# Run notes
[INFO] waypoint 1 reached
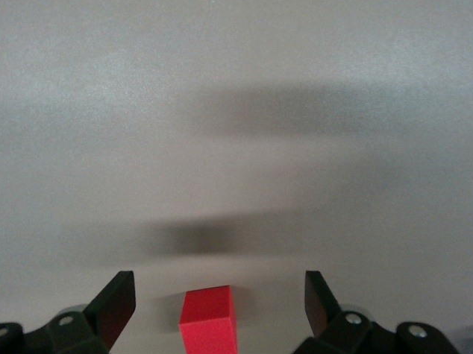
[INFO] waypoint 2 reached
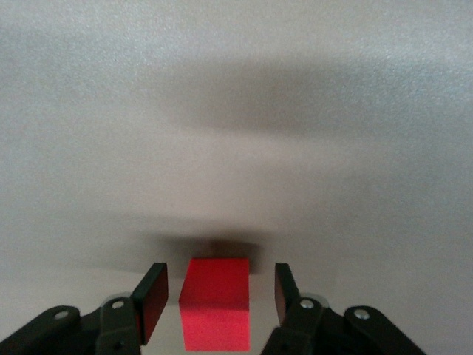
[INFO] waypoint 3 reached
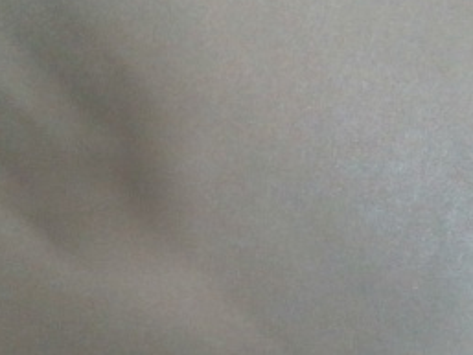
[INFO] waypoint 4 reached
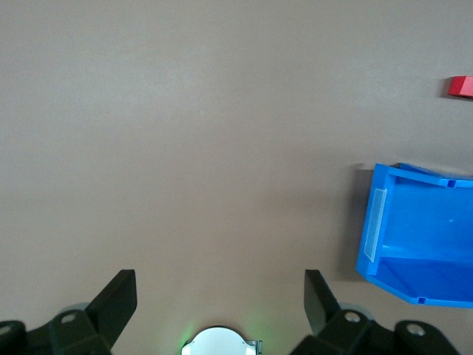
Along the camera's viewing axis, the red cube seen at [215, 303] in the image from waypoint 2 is 14.1 cm out.
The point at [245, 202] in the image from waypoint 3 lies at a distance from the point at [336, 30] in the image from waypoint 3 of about 6.6 cm.
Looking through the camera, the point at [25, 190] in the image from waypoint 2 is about 15.3 cm away.
